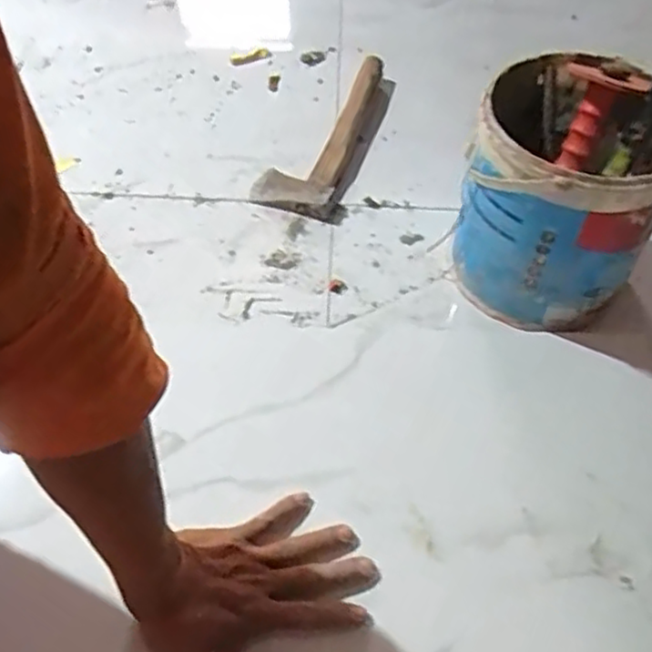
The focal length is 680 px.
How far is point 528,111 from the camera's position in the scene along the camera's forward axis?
2.213 feet

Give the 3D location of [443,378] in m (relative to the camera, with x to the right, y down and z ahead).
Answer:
(0.108, 0.048, 0.626)

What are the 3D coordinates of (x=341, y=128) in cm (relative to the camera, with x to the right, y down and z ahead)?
(1.9, -23.9, 82.6)

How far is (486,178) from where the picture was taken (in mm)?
589

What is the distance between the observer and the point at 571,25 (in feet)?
3.467

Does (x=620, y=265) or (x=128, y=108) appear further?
(x=128, y=108)

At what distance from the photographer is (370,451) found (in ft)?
1.884

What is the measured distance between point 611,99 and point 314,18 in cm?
68.2

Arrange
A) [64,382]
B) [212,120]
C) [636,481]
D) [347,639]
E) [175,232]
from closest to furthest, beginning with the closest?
[64,382]
[347,639]
[636,481]
[175,232]
[212,120]

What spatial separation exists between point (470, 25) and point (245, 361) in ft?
2.382

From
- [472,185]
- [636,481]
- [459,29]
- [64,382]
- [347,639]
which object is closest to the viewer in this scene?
[64,382]

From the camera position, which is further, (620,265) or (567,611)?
(620,265)

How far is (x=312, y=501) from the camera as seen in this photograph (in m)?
0.541

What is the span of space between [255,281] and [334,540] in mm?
291

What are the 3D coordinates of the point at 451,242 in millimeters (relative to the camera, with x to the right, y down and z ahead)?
(129, -86, 704)

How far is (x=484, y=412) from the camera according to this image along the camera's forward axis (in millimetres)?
600

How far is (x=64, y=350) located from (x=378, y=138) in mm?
619

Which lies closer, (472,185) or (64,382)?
(64,382)

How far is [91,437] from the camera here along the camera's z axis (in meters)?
0.373

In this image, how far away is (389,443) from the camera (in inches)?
22.89

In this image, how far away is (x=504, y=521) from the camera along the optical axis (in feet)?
1.758

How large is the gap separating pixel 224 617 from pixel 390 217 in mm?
463

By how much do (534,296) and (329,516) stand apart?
28.1 cm
